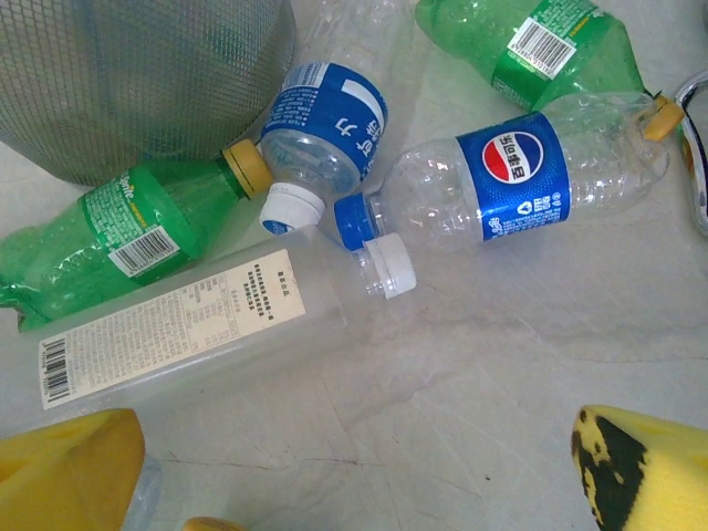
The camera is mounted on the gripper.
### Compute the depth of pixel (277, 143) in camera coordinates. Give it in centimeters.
22.9 cm

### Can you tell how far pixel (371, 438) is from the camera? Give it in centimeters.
22.1 cm

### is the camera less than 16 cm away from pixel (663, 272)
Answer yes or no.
no

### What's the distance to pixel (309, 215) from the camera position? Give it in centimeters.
22.6 cm

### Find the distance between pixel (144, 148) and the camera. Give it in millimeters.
243 mm

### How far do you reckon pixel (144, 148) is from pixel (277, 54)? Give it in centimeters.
10.0 cm

